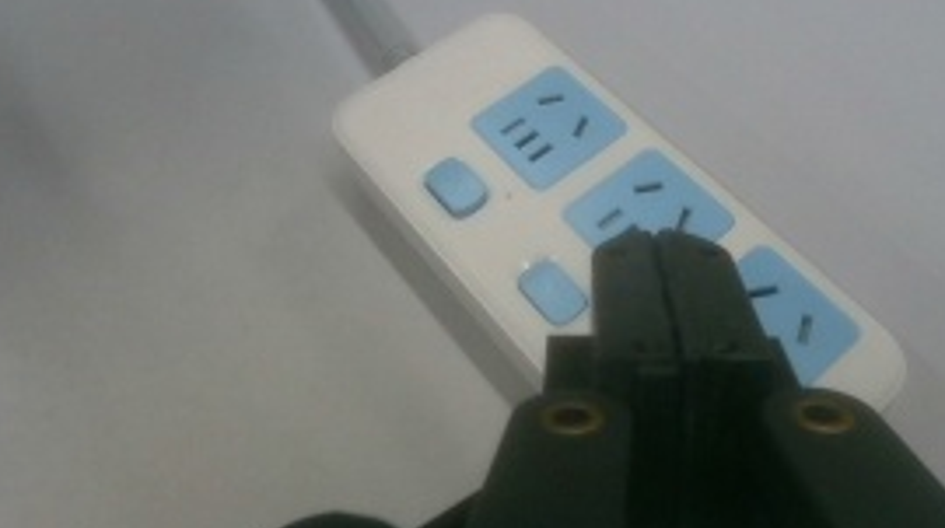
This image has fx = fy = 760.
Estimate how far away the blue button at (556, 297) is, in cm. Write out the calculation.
True size ≈ 1.7 cm
Endpoints: (528, 269), (575, 316)
Size in pixels = √((575 - 528)² + (316 - 269)²) = 66 px
Depth = focal length × true size / size in pixels = 760 × 1.7 / 66 = 19.6 cm
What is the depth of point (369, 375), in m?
0.215
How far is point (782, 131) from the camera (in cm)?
25.3
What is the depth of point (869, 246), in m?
0.231
